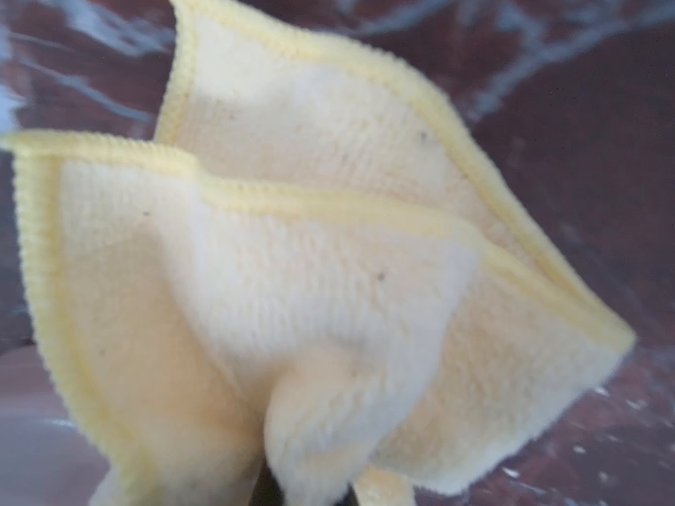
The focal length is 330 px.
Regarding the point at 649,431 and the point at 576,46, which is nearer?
the point at 576,46

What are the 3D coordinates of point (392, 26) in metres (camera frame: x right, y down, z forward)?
(0.011, -0.045, 0.072)

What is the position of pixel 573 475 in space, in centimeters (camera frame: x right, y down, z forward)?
(7.5, 6.7, 11.7)

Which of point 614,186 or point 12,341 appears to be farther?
point 12,341

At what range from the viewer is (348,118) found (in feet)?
0.23

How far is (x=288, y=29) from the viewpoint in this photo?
0.232 feet

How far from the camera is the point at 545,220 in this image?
8.6 centimetres

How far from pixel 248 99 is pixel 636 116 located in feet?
0.27

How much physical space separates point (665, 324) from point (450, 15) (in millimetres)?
90

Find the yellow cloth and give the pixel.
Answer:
(299, 284)

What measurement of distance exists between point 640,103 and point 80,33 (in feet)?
0.41

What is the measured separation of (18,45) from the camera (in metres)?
0.07

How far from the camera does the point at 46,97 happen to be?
78 millimetres

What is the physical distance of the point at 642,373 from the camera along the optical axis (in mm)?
101

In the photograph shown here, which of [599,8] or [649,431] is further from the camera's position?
[649,431]

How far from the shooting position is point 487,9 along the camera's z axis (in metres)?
0.07

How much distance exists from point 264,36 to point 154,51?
2.9 cm

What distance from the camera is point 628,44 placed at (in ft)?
0.24
